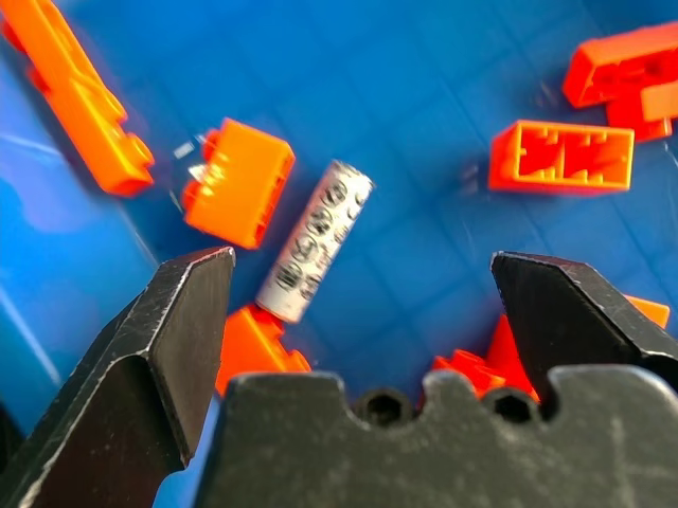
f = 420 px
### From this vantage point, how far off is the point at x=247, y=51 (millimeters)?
I'd estimate 146 mm.

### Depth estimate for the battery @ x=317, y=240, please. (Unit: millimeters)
About 130 mm.

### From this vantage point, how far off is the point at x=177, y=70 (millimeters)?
I'd estimate 144 mm.

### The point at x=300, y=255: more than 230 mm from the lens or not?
No.

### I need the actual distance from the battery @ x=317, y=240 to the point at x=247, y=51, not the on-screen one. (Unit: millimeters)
approx 74 mm

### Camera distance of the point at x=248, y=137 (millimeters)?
It's 126 mm away.

